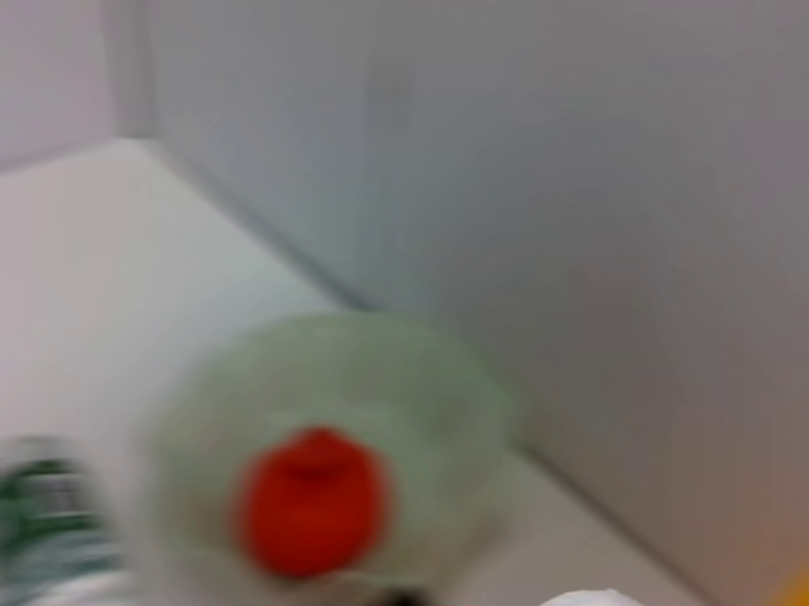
<question>Locate the plate with one point.</question>
<answer>(x=417, y=380)</answer>
<question>Set the gripper width for the orange @ (x=312, y=499): how wide is it? Reply in plain English.</question>
<answer>About 8.6 centimetres.</answer>
